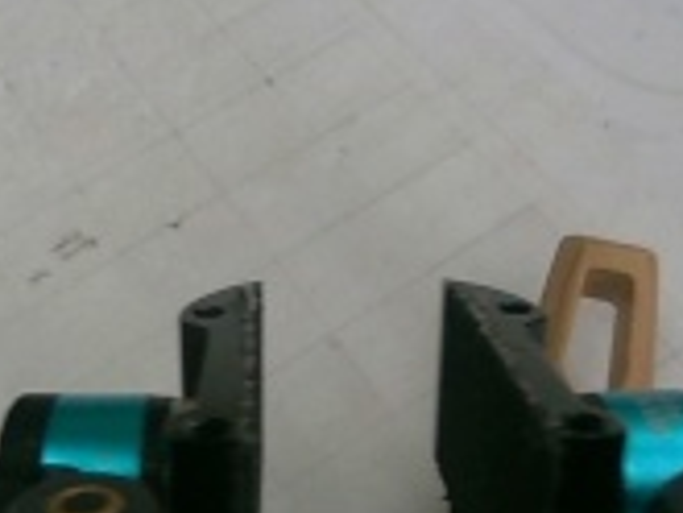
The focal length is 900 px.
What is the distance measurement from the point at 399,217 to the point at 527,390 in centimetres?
10.5

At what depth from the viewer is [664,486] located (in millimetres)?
73

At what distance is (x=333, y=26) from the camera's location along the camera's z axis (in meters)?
0.209

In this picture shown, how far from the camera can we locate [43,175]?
0.621 feet

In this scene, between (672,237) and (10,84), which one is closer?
(672,237)

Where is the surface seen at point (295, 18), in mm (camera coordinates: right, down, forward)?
(-11, -54, 210)

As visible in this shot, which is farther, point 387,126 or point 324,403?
point 387,126

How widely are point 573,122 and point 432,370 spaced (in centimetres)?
6.4

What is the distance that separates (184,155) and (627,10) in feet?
0.336

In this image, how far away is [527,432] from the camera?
0.253ft

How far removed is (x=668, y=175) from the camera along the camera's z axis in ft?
0.610

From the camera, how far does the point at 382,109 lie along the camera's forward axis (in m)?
0.196

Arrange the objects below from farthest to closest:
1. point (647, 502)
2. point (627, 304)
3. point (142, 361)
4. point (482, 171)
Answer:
point (482, 171)
point (142, 361)
point (627, 304)
point (647, 502)

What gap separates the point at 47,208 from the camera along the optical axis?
0.607ft

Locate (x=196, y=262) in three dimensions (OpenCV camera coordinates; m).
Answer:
(-0.029, 0.001, 0.178)

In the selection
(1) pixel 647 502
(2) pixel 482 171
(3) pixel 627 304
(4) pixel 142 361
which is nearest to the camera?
(1) pixel 647 502

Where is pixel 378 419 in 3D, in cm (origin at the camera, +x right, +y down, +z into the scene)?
(0.6, 2.9, 16.1)

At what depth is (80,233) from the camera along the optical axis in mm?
182

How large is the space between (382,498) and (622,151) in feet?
0.286

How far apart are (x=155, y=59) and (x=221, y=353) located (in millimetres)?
132

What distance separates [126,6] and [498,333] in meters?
0.155

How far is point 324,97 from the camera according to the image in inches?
7.80
